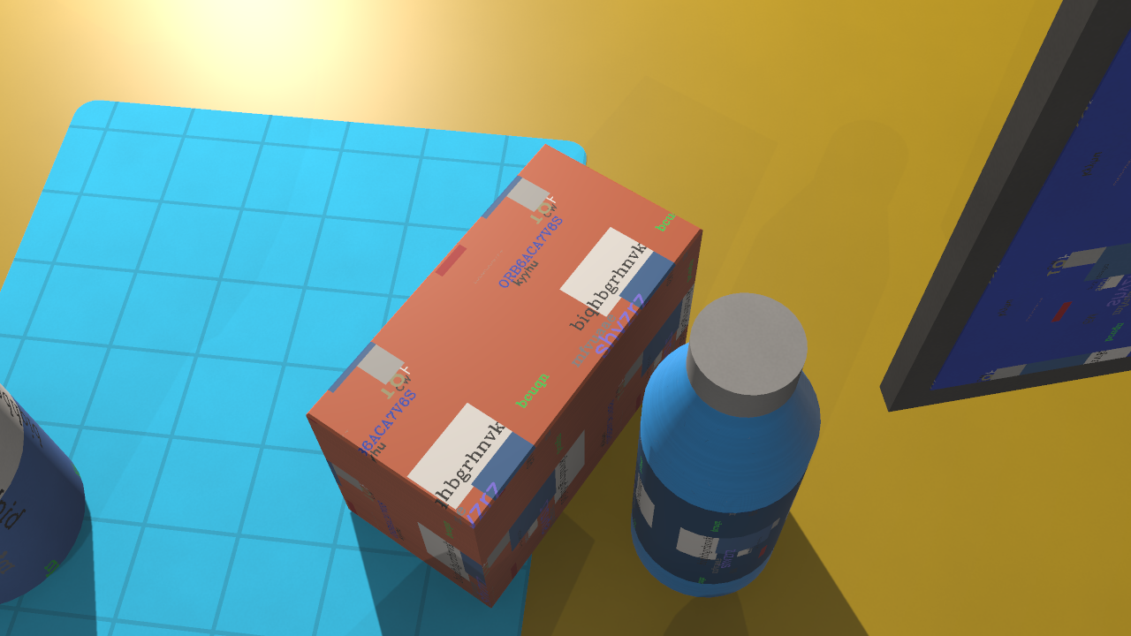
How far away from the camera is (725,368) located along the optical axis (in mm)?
303

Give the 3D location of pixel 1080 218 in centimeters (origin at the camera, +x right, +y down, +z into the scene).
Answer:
(11.0, -2.1, 25.6)

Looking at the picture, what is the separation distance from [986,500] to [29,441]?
324 mm

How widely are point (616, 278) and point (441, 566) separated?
4.54 inches

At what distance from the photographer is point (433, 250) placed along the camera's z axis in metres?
0.483

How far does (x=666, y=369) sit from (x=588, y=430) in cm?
6.8

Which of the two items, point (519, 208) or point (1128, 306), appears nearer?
point (1128, 306)

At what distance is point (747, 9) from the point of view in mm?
547

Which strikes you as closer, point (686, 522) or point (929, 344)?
point (929, 344)

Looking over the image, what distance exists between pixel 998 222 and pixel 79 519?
321 millimetres

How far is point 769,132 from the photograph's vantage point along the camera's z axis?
20.14 inches

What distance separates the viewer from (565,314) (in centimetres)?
37.5

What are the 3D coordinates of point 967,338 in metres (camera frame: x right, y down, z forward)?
(0.100, 0.005, 0.298)

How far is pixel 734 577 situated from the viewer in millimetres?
395

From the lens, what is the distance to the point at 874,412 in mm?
445

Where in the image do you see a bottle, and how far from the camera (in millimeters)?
[723,446], 320 millimeters

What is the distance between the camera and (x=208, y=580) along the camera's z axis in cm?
41.5

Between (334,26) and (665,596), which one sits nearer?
(665,596)
